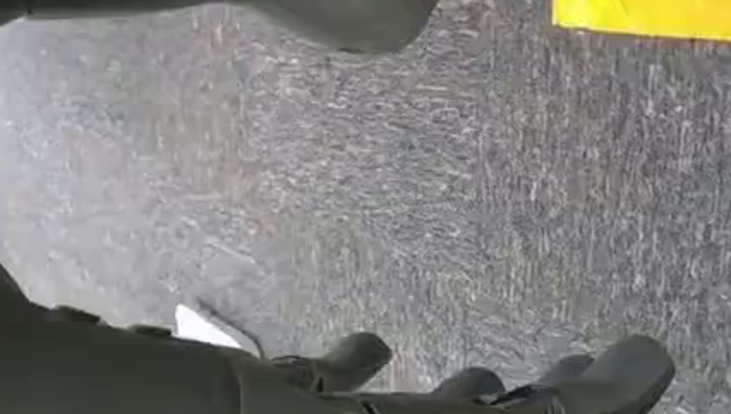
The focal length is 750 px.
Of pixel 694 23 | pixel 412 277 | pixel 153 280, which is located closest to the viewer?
pixel 694 23

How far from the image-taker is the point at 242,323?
1434 millimetres

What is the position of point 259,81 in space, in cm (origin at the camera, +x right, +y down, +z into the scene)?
(-16.1, -19.5, 122.2)

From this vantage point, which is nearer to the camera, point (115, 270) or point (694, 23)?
point (694, 23)

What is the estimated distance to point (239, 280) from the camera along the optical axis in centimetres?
141.3

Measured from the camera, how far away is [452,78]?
0.882 metres

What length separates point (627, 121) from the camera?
2.319 feet

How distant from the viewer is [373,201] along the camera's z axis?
1.050 m

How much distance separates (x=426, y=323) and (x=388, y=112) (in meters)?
0.287

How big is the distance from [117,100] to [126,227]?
0.971 ft

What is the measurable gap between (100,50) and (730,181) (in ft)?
4.685

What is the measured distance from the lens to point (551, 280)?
2.683 ft

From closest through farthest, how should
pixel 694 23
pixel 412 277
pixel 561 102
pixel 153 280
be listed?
1. pixel 694 23
2. pixel 561 102
3. pixel 412 277
4. pixel 153 280

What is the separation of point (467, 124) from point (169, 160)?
84.3cm

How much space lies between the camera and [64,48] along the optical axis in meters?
1.875

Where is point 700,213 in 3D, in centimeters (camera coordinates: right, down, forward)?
(31.2, 0.5, 66.1)

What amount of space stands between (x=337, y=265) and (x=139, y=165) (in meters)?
0.698

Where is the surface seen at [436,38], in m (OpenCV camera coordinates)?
(0.086, -0.197, 0.891)

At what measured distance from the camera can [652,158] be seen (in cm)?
69.1

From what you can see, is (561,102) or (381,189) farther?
(381,189)

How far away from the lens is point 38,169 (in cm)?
223.7

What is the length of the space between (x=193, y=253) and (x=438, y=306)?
71.4 centimetres
